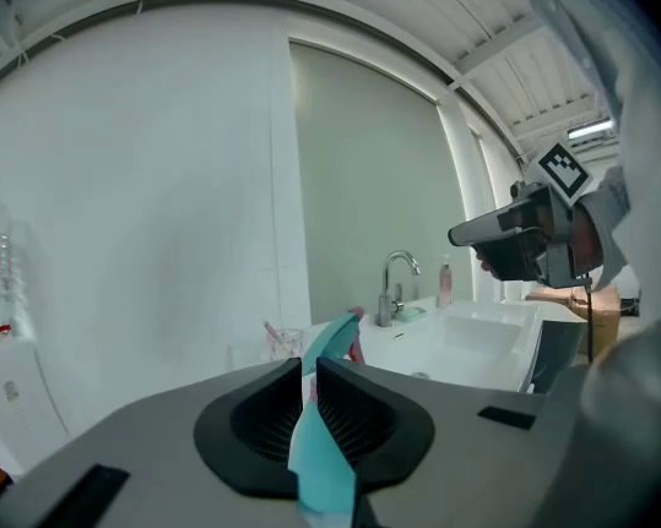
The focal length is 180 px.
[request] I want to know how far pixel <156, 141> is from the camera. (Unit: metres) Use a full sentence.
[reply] From where the picture was taken, pixel <156, 141> is about 0.365m away.
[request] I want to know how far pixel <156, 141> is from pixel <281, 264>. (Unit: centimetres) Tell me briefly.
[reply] Pixel <156, 141> and pixel <281, 264> are 57.4cm apart.
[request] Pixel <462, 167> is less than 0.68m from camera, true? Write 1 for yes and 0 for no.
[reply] 0
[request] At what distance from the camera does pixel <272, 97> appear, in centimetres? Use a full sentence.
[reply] Seen from the camera, pixel <272, 97> lies at a depth of 54.2cm.
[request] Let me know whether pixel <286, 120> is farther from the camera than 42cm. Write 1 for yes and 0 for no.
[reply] 1
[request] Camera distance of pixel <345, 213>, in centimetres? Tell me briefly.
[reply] Along the camera's viewing axis, pixel <345, 213> is 82.4cm out.
